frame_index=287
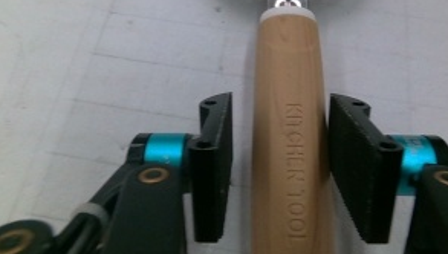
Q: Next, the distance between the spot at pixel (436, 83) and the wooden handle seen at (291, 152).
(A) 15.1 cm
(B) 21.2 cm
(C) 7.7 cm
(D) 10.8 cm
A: C
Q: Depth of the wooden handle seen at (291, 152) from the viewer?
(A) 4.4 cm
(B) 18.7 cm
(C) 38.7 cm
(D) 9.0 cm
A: D
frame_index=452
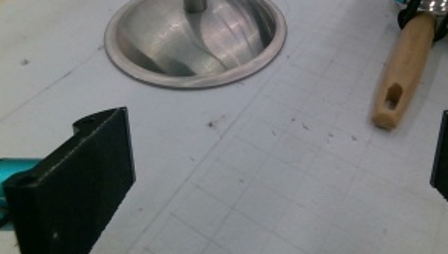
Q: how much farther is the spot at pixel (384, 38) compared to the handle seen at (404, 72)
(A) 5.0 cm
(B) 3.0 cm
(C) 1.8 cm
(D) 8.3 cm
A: A
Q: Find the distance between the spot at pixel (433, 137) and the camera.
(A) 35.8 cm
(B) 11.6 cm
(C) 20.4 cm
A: C
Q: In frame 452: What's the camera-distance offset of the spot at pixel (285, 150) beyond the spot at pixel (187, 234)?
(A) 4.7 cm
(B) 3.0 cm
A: B
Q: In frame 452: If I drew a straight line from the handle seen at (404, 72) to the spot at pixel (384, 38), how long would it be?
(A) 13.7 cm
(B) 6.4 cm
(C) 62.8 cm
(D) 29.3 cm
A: B
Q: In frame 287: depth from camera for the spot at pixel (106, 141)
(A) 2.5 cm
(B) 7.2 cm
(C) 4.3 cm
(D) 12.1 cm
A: D
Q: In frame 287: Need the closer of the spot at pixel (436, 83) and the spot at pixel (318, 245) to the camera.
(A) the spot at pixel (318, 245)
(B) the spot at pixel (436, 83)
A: A
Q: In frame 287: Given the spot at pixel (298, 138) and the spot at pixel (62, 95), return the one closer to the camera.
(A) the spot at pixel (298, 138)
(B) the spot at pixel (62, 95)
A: A
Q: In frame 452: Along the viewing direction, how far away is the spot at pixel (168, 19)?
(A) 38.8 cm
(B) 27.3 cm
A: B
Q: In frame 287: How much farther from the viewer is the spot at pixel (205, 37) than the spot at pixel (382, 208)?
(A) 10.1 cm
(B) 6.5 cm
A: B
